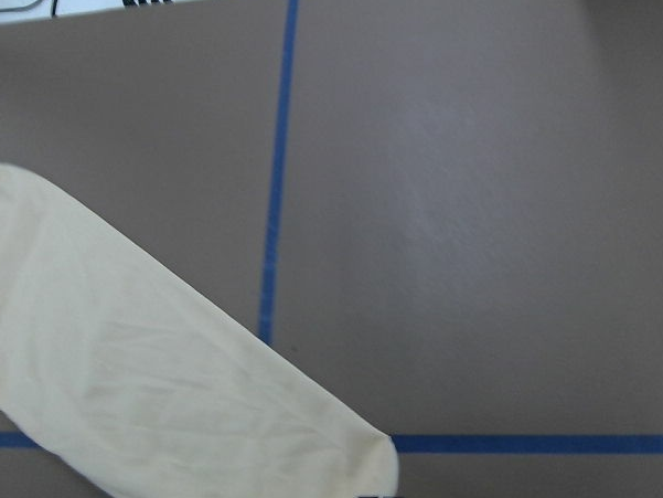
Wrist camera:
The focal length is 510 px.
Question: Find the distance between point <23, 321> and the camera. In millimeters, please.
Answer: 366

Question: Point <207, 199> and point <134, 412>: which is further from the camera?
Answer: point <207, 199>

Question: Point <134, 412> and point <30, 419>: distance? In millimeters, please.
Answer: 73

Question: So how far away from us is point <626, 17> in this picture? In millimeters, please.
Answer: 400

Question: depth from camera for point <30, 419>
In millimeters, please.
Answer: 333

